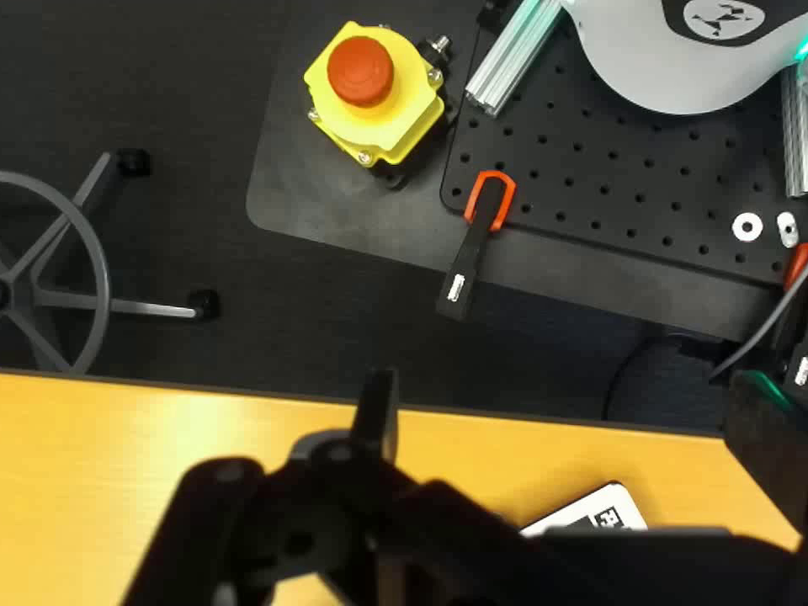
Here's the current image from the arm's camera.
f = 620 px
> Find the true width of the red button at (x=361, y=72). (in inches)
1.5 in wide.
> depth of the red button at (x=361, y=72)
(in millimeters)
The camera is 352 mm from the red button at (x=361, y=72).
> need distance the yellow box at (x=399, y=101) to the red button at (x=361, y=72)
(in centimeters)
I get 3.4 cm.
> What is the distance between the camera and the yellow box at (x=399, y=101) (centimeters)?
Maybe 37.9 cm.
